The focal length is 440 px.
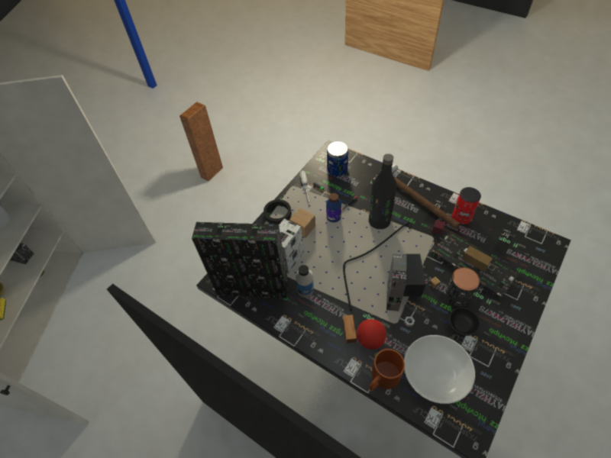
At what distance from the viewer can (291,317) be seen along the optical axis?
4.305 ft

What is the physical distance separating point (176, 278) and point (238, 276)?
3.581 ft

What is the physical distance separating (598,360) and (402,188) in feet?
3.946

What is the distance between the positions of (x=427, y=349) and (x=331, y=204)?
0.539 meters

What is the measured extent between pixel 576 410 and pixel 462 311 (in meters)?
0.949

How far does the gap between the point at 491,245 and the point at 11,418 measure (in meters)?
2.055

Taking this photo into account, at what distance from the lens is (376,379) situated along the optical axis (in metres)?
1.113

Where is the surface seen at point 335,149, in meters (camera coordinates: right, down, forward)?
(0.108, -0.284, 1.576)

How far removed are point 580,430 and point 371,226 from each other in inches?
47.22

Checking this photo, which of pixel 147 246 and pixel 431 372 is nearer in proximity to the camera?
pixel 431 372

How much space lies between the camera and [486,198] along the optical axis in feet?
8.054

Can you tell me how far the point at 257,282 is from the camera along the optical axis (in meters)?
1.282

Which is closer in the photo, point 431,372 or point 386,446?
point 431,372

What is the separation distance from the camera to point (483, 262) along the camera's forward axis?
1.325m

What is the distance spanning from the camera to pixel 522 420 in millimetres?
1764

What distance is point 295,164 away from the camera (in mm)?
2687

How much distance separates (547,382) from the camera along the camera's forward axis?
1.847 m

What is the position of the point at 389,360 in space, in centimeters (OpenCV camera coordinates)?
(23.0, 36.2, 120.5)

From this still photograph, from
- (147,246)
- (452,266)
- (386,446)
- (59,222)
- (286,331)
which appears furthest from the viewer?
(147,246)

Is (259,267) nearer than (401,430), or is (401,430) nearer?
(259,267)

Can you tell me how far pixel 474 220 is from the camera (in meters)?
1.491

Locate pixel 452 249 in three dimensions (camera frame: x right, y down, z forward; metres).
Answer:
(0.471, 0.065, 1.404)

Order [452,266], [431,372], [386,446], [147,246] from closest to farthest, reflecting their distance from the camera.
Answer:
[431,372] < [452,266] < [386,446] < [147,246]
